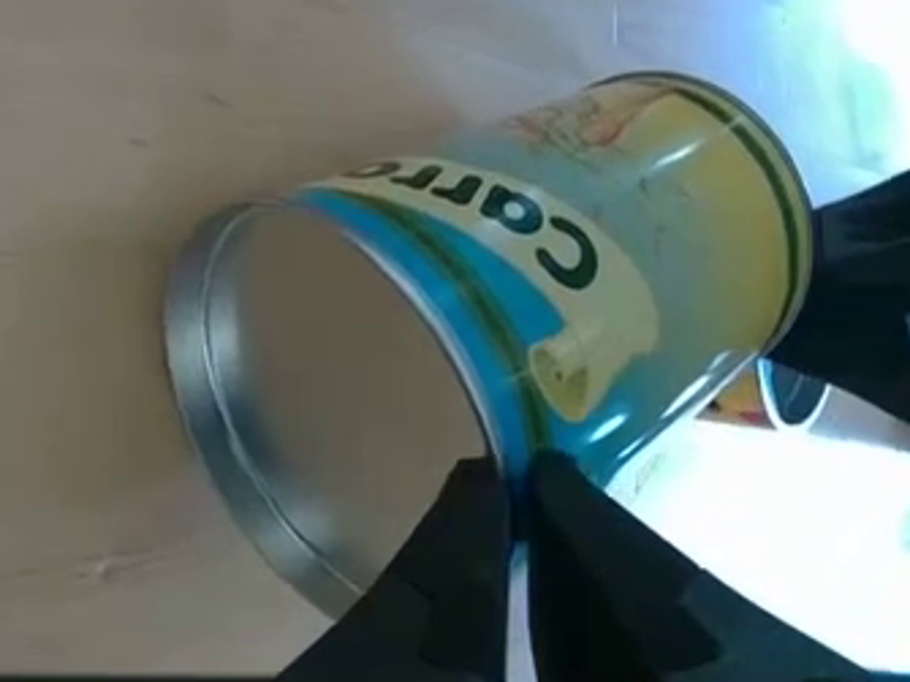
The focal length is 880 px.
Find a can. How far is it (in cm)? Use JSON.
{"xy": [506, 294], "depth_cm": 10.8}
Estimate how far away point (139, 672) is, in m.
0.14
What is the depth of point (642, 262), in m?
0.12
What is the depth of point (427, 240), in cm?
10.7
